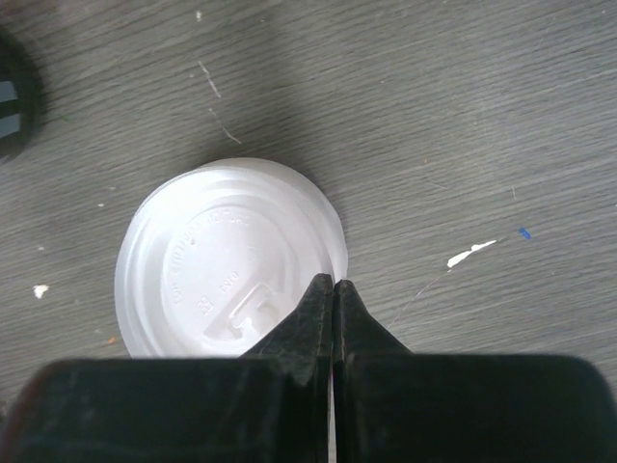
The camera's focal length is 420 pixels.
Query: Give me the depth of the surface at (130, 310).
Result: Approximately 17.0 centimeters.
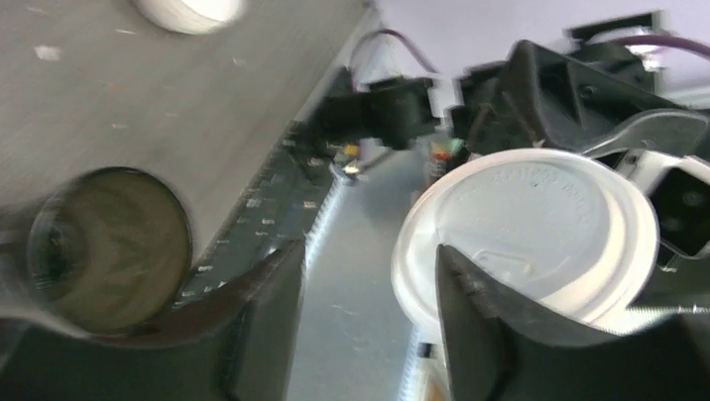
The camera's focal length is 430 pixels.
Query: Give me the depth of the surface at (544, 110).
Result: Approximately 16.5 centimeters.
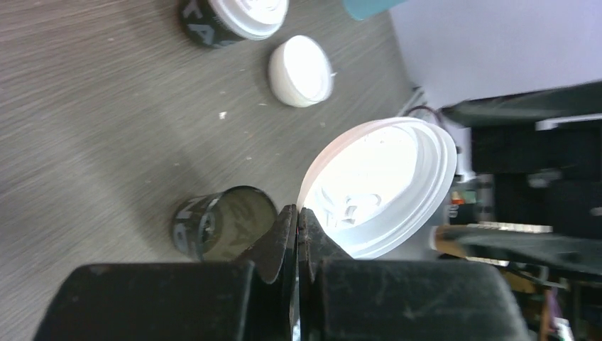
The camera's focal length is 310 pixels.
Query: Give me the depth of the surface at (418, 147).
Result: Approximately 17.3 centimeters.
